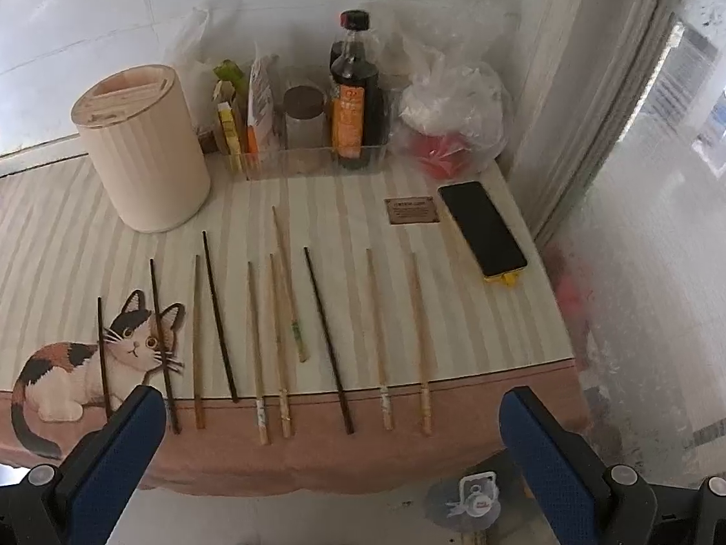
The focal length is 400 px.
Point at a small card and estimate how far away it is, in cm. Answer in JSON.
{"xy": [412, 210], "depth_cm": 65.9}
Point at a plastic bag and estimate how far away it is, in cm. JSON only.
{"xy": [452, 108], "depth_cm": 55.6}
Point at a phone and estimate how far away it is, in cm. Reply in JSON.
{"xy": [481, 228], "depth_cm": 61.1}
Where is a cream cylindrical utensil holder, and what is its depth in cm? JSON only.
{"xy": [142, 147], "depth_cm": 49.5}
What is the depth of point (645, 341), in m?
0.49
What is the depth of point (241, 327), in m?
0.55
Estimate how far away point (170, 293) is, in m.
0.58
